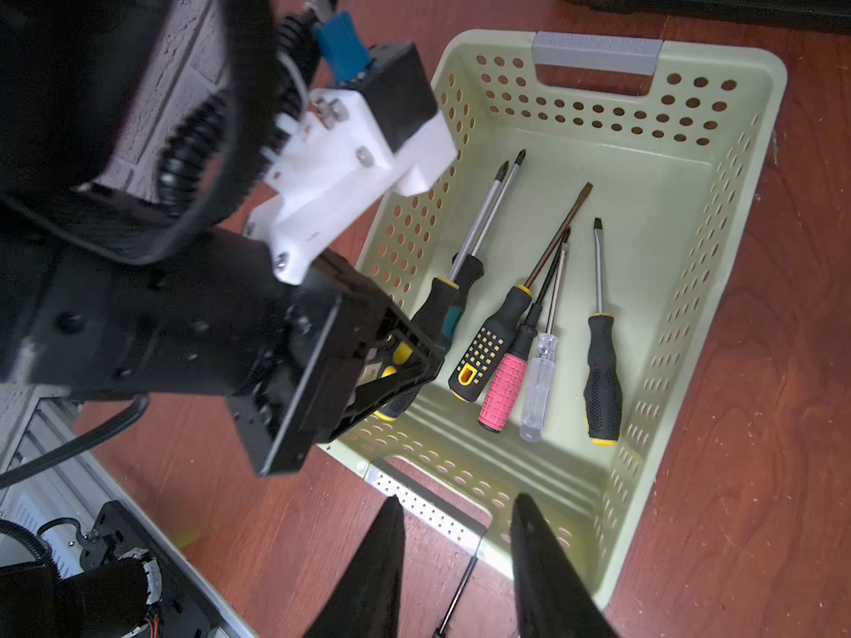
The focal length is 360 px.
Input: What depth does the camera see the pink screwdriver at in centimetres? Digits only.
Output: 26.7
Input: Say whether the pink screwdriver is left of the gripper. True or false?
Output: false
